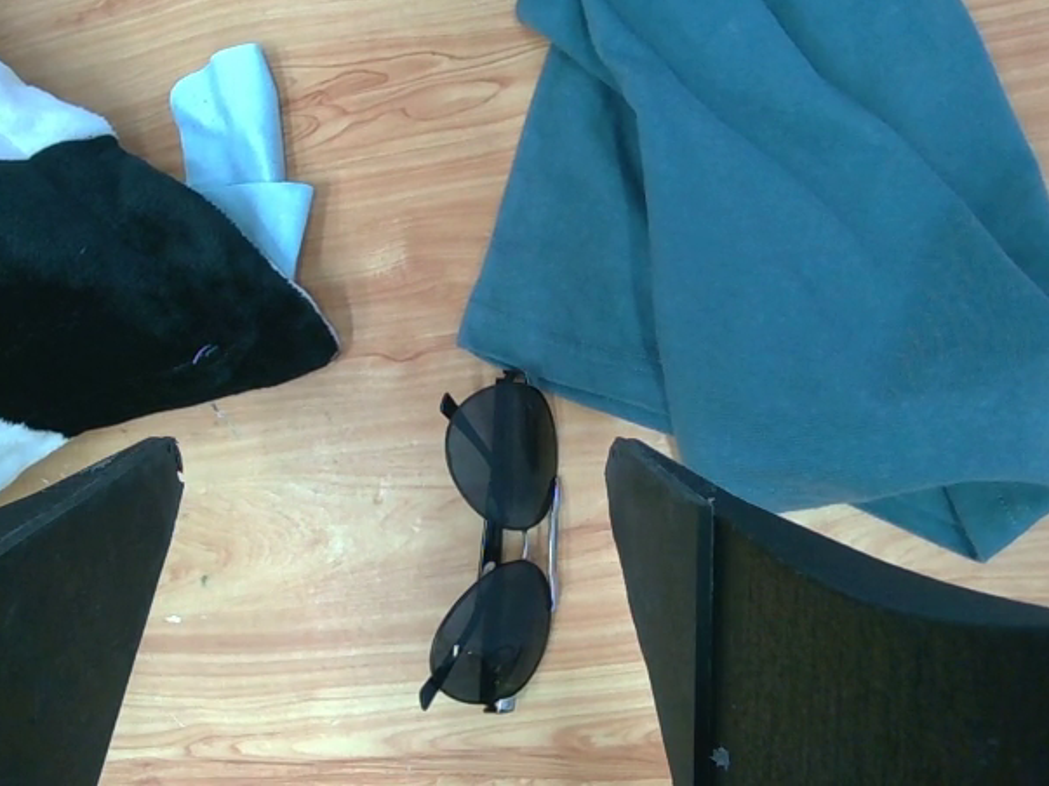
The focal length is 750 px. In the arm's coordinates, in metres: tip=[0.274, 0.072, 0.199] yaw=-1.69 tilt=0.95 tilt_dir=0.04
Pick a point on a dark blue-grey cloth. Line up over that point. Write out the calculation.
Dark blue-grey cloth: pixel (787, 277)
Where the gripper would land: (486, 437)
Offset right in the picture ≈ 0.110 m
Offset up in the picture ≈ 0.058 m
Picture right, in the arm's axes = (cos(yaw), sin(yaw)) = (cos(-1.69), sin(-1.69)) = (-0.119, -0.993)
Picture up, in the arm's axes = (-sin(yaw), cos(yaw)) = (0.993, -0.119)
Move = offset right * picture right + offset up * picture up = 0.110 * (-0.119, -0.993) + 0.058 * (0.993, -0.119) = (0.045, -0.116) m
Target = tip + move = (0.274, 0.072) + (0.045, -0.116) = (0.319, -0.044) m
Distance to move = sqrt(0.045^2 + (-0.116)^2) = 0.124 m
Lined up before moving (within 0.02 m)? 0.124 >= 0.02, so no
